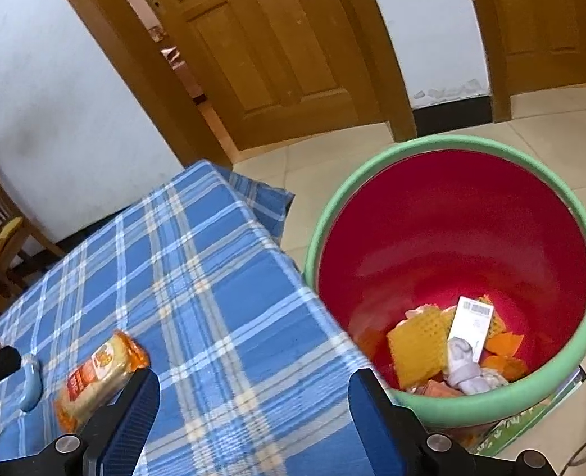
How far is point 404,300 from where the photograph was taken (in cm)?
43.0

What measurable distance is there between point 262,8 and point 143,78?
56.7 centimetres

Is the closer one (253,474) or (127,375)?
(253,474)

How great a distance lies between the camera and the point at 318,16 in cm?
120.6

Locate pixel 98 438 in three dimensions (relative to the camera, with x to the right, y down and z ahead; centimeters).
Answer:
(-4.7, 4.8, 6.4)

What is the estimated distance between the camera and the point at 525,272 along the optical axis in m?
0.33

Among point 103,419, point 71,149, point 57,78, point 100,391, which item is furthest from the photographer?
point 71,149

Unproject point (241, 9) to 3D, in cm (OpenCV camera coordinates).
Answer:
(-18.7, -98.8, 124.2)

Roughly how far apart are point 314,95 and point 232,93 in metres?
0.39

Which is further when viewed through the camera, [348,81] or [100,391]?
[348,81]

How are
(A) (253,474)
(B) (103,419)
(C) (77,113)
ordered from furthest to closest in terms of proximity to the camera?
(C) (77,113) → (A) (253,474) → (B) (103,419)

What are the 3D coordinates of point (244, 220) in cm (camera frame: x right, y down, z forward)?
(-4.4, -1.6, 31.6)

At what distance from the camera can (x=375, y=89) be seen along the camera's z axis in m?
1.38

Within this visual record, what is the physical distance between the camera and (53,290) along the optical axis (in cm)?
38.6

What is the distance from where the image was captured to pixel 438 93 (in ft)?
3.88

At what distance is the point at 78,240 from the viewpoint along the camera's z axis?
1790 millimetres

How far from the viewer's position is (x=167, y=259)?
322 millimetres

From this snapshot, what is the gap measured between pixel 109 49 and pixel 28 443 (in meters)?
1.34

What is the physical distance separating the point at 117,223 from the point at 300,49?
1234 millimetres

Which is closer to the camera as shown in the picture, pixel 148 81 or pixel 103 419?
pixel 103 419

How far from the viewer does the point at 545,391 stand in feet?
0.46

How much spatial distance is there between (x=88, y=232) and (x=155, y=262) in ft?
5.74

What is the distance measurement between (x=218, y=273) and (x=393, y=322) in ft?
0.85
